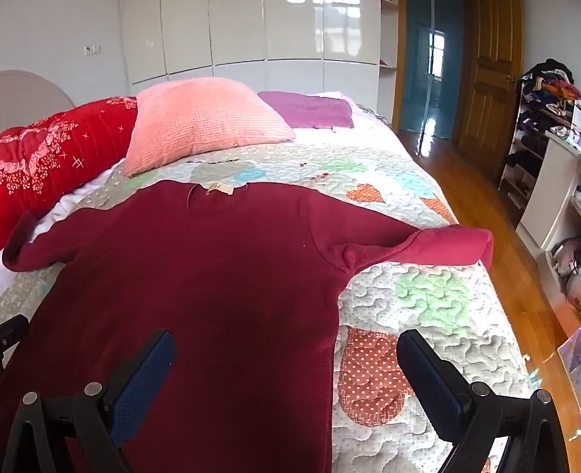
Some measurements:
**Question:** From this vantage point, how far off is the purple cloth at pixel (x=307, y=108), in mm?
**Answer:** Its depth is about 824 millimeters.

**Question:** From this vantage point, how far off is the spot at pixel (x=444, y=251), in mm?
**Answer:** Its depth is about 257 millimeters.

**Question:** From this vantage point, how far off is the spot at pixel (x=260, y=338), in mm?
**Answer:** Its depth is about 209 millimeters.

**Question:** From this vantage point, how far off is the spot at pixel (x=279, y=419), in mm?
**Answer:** Its depth is about 155 millimeters.

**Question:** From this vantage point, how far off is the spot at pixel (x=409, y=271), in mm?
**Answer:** Its depth is about 281 millimeters.

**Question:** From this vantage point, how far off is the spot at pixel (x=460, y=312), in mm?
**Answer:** Its depth is about 233 millimeters.

